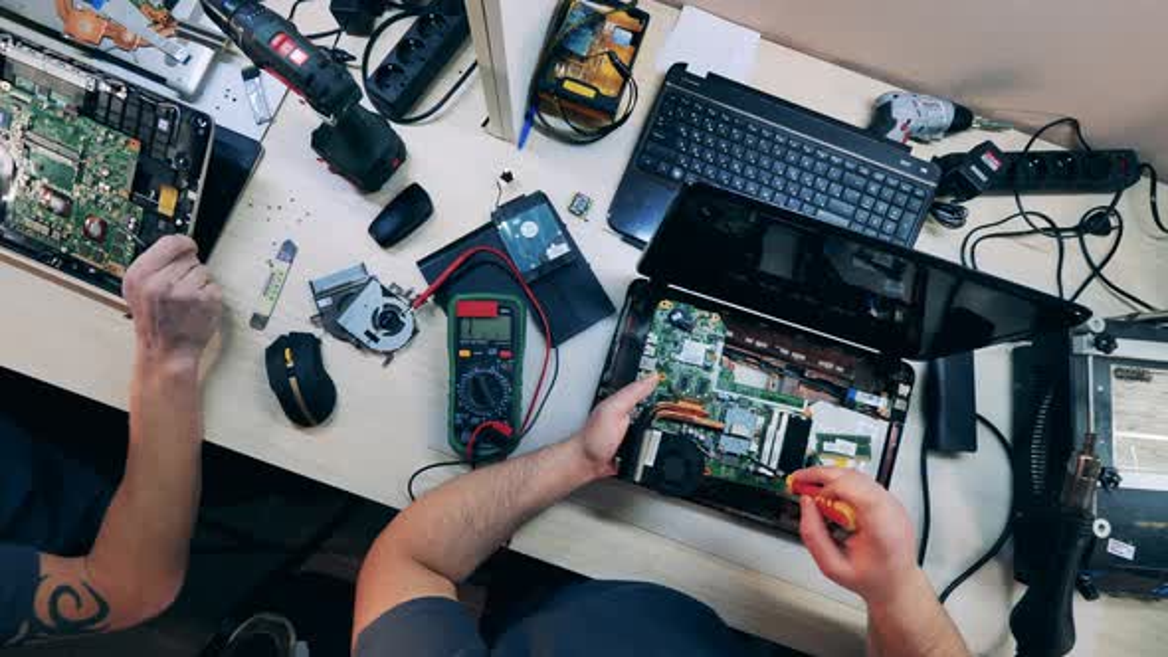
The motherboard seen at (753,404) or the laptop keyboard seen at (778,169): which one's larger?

The laptop keyboard.

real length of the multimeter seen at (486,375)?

18.9 centimeters.

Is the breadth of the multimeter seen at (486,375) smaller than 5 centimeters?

Nope.

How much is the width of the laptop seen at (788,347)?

37.7 centimeters.

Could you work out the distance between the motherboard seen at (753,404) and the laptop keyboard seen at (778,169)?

28.7 centimeters.

